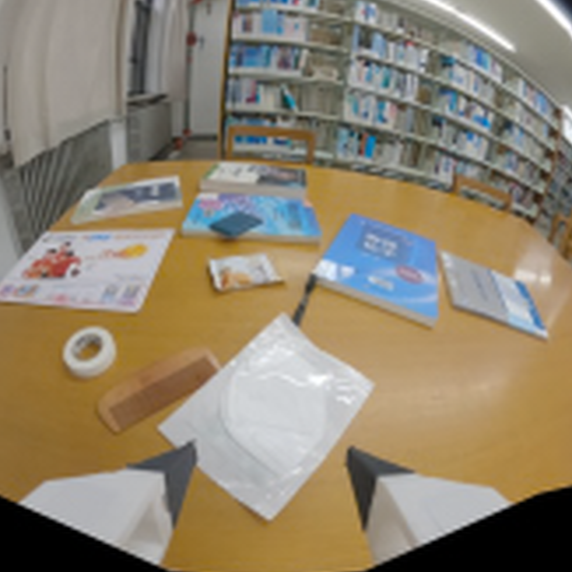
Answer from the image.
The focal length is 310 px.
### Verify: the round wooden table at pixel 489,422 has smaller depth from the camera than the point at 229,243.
yep

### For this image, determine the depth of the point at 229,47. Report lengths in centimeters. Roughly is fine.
Close to 179 centimeters.

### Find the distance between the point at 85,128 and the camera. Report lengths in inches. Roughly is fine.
Looks like 59 inches.

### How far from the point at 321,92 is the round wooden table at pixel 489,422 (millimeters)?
It comes to 2568 millimeters.

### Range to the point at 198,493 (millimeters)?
Its depth is about 210 millimeters.

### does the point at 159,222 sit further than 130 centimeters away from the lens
nope

